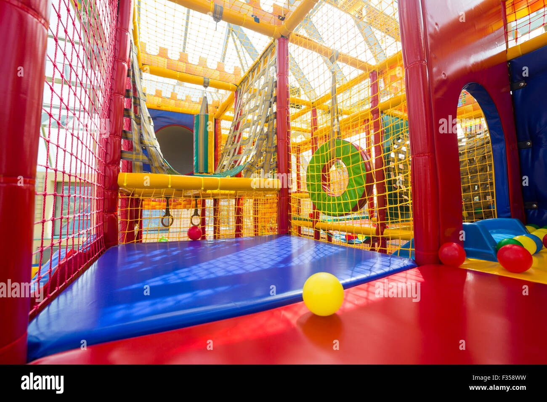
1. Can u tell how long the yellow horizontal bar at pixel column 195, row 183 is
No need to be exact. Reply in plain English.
The physical length of the yellow horizontal bar at pixel column 195, row 183 comes to roughly 3 feet.
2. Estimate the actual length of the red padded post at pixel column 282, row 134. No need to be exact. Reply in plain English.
A ruler laid along the red padded post at pixel column 282, row 134 would read about 5 feet.
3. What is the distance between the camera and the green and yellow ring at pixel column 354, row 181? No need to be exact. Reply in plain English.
From the look of it, the green and yellow ring at pixel column 354, row 181 is 6 feet from the camera.
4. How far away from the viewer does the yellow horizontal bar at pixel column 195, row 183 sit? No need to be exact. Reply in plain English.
The yellow horizontal bar at pixel column 195, row 183 lies at roughly 6 feet from the camera.
